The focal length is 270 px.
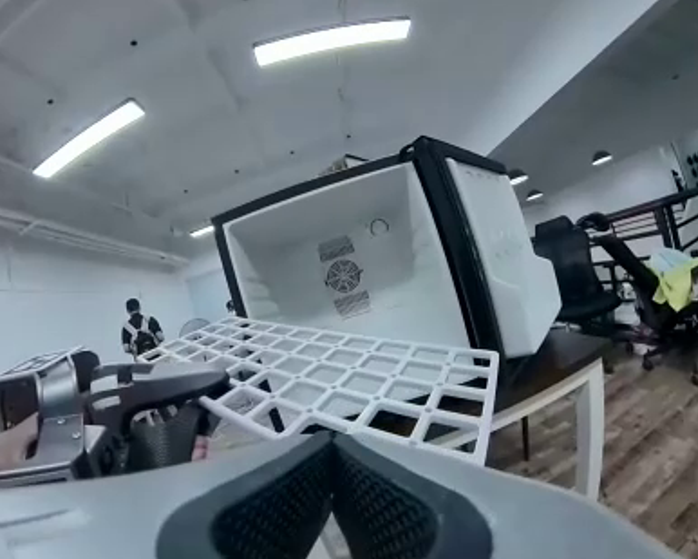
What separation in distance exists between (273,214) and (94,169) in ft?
12.14

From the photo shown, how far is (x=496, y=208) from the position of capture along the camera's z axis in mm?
586

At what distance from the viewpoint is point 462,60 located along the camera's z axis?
2445mm

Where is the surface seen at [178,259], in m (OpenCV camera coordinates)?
(-3.328, -0.434, 4.786)

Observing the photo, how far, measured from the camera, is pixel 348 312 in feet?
2.22

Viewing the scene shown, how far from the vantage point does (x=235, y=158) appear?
11.243 ft

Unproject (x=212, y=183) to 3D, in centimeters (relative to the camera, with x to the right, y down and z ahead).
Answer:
(-204.6, -148.4, 377.7)

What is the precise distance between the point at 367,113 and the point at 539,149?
90.68 inches

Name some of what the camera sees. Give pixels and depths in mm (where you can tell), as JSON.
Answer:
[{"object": "fridge", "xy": [351, 255], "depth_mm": 680}, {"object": "grid", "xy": [351, 364]}]

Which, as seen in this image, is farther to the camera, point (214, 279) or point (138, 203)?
point (214, 279)

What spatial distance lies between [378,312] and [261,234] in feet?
1.10

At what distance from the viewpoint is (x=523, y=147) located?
3.04m

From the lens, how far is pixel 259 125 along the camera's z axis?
2.99 metres

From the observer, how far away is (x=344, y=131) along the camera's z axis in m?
3.50

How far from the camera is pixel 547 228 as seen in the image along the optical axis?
1.99 metres

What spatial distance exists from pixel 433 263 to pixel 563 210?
4580mm

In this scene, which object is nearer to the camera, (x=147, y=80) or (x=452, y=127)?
(x=147, y=80)

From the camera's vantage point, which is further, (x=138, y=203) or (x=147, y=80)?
(x=138, y=203)
